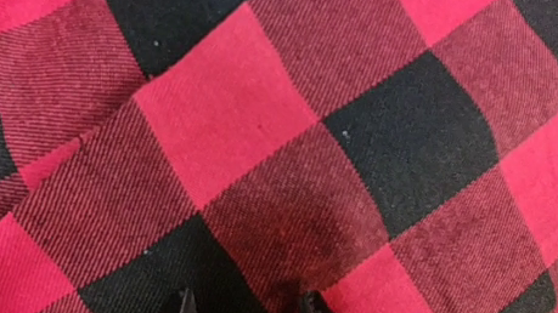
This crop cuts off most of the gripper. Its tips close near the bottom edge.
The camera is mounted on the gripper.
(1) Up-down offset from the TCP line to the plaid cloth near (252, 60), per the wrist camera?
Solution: Go 5.2 centimetres up.
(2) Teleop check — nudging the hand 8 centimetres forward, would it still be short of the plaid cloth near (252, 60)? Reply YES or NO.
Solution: NO
